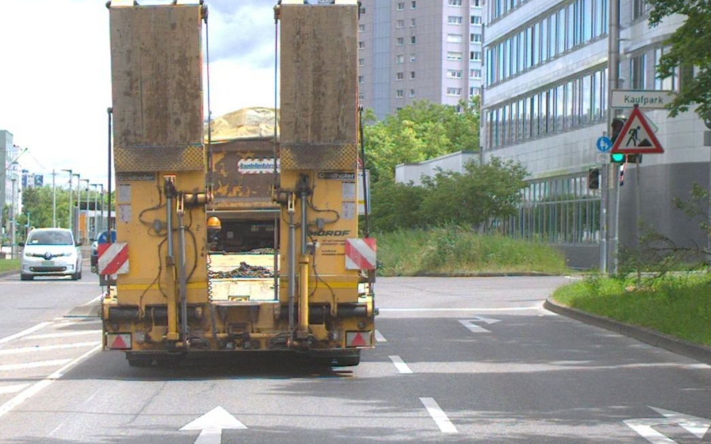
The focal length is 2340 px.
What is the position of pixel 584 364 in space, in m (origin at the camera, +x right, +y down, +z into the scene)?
(2.17, 1.34, 22.25)

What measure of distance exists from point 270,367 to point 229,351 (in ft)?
8.78

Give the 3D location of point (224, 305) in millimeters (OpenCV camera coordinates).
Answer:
(-1197, 757, 21230)

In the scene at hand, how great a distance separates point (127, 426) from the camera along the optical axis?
1616 cm

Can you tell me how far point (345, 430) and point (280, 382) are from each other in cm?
410

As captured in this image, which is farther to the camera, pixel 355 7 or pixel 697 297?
pixel 697 297

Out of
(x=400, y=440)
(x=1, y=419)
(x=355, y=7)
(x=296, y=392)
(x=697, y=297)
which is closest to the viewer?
(x=400, y=440)

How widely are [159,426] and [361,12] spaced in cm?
593

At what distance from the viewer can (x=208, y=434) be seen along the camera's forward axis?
51.2 feet

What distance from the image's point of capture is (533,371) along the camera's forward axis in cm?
2157

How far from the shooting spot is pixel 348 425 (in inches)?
643

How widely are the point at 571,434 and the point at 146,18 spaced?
681 centimetres

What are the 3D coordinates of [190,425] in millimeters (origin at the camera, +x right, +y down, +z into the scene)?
(-1146, 1412, 16232)

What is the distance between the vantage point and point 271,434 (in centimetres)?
1569

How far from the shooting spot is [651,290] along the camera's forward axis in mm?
33649

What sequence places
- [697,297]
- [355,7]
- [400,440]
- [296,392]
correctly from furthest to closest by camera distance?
1. [697,297]
2. [355,7]
3. [296,392]
4. [400,440]

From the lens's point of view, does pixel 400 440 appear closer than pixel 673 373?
Yes

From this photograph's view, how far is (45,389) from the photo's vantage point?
1939 centimetres

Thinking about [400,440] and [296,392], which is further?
[296,392]

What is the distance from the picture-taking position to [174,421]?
1671 centimetres

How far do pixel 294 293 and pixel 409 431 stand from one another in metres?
5.37

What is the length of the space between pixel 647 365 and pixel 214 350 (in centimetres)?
477

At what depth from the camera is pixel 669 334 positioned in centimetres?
2697
